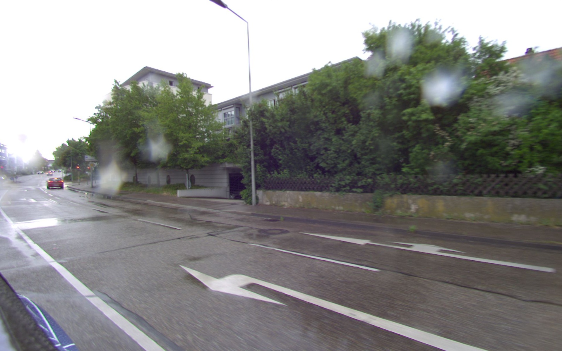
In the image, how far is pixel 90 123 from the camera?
33615mm

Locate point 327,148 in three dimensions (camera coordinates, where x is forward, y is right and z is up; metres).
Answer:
(11.19, 1.94, 0.99)

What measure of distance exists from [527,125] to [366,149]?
14.5 ft

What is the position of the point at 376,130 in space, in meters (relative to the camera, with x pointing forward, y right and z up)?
(10.08, 3.45, 1.50)

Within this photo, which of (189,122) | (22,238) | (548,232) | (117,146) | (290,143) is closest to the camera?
(548,232)

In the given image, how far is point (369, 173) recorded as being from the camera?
10234 millimetres

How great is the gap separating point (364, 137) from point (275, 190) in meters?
4.71

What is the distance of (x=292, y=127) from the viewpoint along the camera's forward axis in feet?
39.3

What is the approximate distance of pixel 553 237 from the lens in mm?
6366

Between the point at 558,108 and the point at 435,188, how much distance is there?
3.30 m

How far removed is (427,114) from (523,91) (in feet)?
7.62

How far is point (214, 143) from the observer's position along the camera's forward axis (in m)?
20.9

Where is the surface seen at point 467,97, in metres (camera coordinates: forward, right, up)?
(8.18, 5.33, 2.11)

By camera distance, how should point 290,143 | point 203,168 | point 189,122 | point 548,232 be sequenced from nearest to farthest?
1. point 548,232
2. point 290,143
3. point 189,122
4. point 203,168

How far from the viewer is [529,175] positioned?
7.55 meters

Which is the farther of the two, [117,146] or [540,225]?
[117,146]

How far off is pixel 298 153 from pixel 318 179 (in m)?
1.94

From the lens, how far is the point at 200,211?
13.3 m

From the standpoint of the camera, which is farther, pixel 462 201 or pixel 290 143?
pixel 290 143

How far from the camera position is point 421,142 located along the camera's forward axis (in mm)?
9979

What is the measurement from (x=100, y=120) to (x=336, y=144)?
3060 cm

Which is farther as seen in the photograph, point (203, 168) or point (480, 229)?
point (203, 168)

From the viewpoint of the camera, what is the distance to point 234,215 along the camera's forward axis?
11.5m
